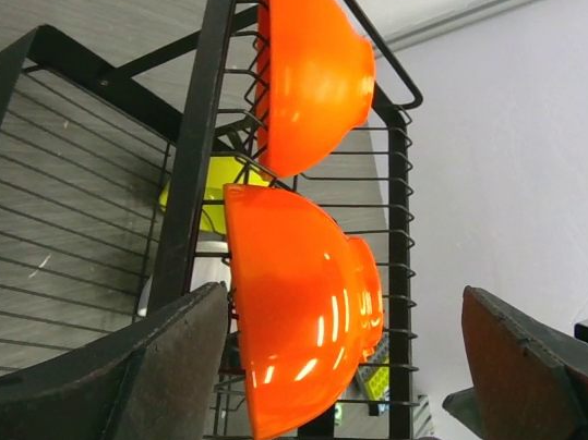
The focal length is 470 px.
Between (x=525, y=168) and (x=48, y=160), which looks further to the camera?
(x=525, y=168)

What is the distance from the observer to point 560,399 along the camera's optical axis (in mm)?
71

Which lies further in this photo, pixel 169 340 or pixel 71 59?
pixel 71 59

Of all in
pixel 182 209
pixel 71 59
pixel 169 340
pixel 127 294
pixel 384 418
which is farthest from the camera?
pixel 384 418

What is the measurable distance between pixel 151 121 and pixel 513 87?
65.8 centimetres

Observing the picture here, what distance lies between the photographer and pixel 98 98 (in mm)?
437

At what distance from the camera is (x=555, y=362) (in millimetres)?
74

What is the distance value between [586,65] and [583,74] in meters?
0.015

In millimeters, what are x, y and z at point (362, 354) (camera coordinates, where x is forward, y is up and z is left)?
(195, -57, -29)

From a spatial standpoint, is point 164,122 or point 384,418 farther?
point 384,418

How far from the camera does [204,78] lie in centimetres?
22.0

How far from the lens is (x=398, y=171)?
37.8cm

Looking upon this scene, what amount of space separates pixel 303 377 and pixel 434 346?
0.840m

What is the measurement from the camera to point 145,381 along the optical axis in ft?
0.295

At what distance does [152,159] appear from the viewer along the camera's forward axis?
49.0 cm

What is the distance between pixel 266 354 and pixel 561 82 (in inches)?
32.49

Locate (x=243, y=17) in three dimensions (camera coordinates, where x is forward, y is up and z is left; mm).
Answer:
(243, 102, 24)

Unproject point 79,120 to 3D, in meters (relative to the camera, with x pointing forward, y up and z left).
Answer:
(0.430, 0.086, 0.183)

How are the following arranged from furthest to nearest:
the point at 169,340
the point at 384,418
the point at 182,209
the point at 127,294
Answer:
the point at 384,418 → the point at 127,294 → the point at 182,209 → the point at 169,340

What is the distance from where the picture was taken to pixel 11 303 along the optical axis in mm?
365

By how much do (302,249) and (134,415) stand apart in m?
0.101

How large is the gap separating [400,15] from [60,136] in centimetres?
66.4

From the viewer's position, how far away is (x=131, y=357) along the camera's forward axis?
0.279 feet
